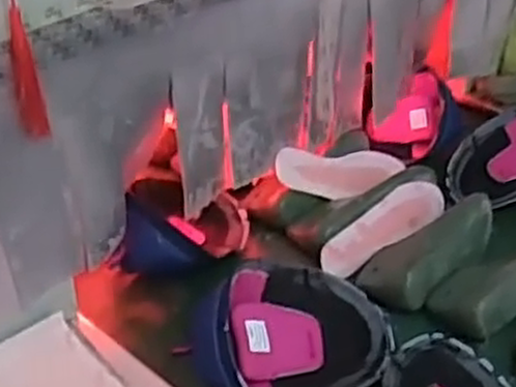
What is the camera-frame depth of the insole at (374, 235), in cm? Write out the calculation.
Edge pixels: (321, 268), (440, 189)
Actual size across the line of sight ≈ 18.4 cm
Apparent size = √((440 - 321)² + (268 - 189)²) = 143 px
Focal length ≈ 820 px
Distance = focal length · actual size / apparent size = 820 · 18.4 / 143 = 105.5 cm
